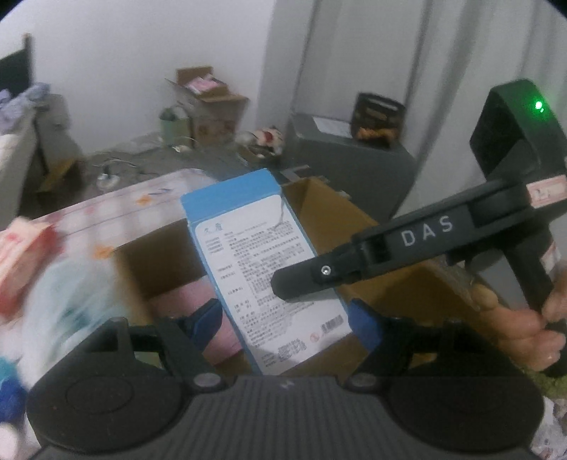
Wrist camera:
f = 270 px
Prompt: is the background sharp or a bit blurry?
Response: a bit blurry

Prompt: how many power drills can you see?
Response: one

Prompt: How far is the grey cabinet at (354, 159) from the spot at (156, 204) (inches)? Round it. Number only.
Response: 33

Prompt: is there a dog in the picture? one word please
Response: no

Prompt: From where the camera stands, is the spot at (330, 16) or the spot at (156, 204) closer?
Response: spot at (156, 204)

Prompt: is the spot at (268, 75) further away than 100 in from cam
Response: no

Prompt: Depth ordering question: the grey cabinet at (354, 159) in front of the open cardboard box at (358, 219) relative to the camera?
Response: no

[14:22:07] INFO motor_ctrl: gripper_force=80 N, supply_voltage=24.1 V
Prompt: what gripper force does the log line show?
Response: the log shows a gripper force of 80 N.

